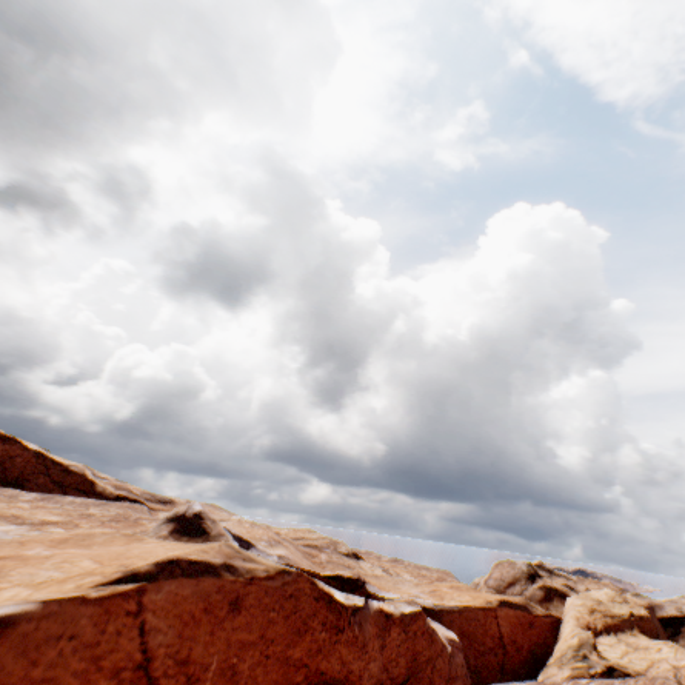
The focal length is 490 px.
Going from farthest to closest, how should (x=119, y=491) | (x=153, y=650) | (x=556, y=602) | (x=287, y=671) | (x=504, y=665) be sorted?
(x=119, y=491) → (x=556, y=602) → (x=504, y=665) → (x=287, y=671) → (x=153, y=650)

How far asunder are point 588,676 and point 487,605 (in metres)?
7.60

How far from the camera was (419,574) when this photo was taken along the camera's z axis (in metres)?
67.2

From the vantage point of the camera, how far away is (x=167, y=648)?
1102cm

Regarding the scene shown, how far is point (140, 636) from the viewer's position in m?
10.7

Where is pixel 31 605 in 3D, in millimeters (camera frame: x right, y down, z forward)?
(-5408, 4571, 9394)

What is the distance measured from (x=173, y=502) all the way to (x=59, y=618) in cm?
5751

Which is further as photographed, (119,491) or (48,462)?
(119,491)

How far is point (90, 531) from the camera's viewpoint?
52.9 ft

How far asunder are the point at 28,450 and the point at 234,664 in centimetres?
4724

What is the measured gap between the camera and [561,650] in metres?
32.3

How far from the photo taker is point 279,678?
44.1ft

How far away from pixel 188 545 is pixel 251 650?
3.44 m

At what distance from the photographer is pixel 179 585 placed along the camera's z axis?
11566 mm

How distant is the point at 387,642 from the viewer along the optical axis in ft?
60.4

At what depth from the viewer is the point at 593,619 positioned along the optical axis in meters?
36.2

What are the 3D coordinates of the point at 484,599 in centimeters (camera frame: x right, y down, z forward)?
(1039, 1838, 3677)

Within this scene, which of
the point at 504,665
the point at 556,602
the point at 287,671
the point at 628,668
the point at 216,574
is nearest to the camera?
the point at 216,574

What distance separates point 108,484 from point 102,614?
5269 cm

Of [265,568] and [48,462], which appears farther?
[48,462]

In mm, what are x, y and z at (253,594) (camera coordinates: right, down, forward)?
(-2158, 6242, 13038)

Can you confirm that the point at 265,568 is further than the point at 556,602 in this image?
No

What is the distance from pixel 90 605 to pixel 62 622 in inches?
20.7
